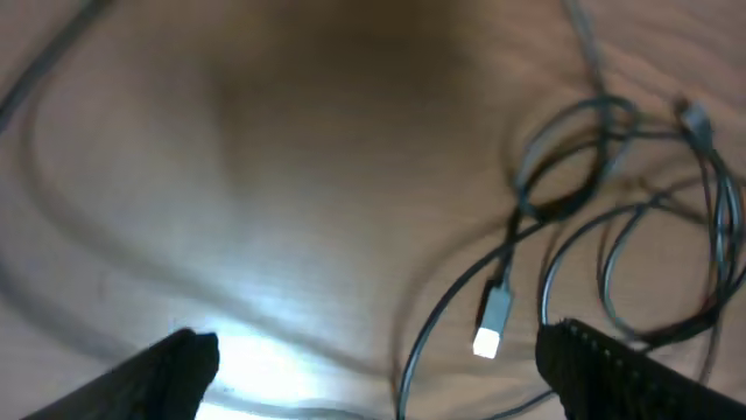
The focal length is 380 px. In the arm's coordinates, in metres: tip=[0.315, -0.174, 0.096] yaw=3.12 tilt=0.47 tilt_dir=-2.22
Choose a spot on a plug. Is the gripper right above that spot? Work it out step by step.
Plug: at (498, 299)
Spot straight below the gripper: (316, 260)
Offset right in the picture ≈ 0.107 m
Offset up in the picture ≈ -0.029 m
Picture right, in the arm's axes = (cos(yaw), sin(yaw)) = (cos(3.12), sin(3.12)) = (-1.000, 0.022)
Picture up, in the arm's axes = (-sin(yaw), cos(yaw)) = (-0.022, -1.000)
Move = offset right × picture right + offset up × picture up = 0.107 × (-1.000, 0.022) + (-0.029) × (-0.022, -1.000) = (-0.106, 0.031) m
Target = tip + move = (0.315, -0.174) + (-0.106, 0.031) = (0.209, -0.143) m
Distance to move = √((-0.106)² + 0.031²) = 0.110 m
Lined up (within 0.02 m)? 0.110 ≥ 0.02, so no
